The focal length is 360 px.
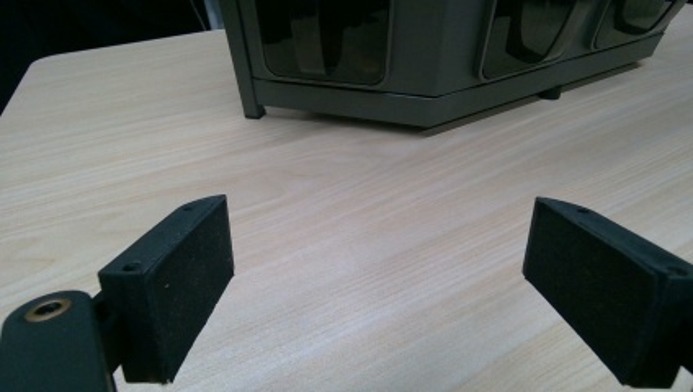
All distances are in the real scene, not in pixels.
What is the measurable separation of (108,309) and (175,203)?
0.148 m

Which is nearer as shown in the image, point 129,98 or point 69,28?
point 129,98

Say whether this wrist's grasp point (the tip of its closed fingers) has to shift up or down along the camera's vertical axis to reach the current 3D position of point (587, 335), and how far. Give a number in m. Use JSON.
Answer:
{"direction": "down", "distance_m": 0.022}

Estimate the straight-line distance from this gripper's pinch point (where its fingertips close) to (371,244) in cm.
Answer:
6.0

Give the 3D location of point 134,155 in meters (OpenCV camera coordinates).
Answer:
(-0.144, -0.028, 0.240)

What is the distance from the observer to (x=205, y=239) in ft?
0.265

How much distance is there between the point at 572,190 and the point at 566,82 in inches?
5.58

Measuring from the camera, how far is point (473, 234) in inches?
6.90

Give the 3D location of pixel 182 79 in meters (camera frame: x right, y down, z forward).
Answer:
(-0.163, -0.117, 0.351)

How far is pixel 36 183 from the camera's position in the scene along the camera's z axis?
0.715 ft

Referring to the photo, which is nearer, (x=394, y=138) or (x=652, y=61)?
(x=394, y=138)

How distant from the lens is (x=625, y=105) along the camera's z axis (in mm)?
284

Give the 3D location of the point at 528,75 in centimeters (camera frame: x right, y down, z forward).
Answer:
(13.5, -8.9, 26.2)

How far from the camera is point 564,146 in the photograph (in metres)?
0.237

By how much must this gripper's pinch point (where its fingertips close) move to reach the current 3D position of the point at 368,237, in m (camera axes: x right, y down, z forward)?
(0.001, 0.013, 0.062)

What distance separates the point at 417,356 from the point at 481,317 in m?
0.032

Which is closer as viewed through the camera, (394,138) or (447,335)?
(447,335)

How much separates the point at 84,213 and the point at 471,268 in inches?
8.09

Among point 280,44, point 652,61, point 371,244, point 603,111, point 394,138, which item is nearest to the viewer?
point 371,244

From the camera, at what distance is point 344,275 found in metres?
0.158

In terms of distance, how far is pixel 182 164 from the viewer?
23.1cm

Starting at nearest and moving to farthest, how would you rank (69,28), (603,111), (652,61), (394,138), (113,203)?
1. (113,203)
2. (394,138)
3. (603,111)
4. (652,61)
5. (69,28)

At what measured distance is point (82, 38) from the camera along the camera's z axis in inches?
71.35

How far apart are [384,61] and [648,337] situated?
0.617ft

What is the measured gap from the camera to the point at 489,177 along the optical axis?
0.212 metres

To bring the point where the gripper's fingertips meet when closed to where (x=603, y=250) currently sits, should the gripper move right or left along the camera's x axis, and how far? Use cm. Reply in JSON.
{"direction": "right", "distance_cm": 4.2}

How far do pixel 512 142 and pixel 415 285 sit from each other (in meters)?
0.144
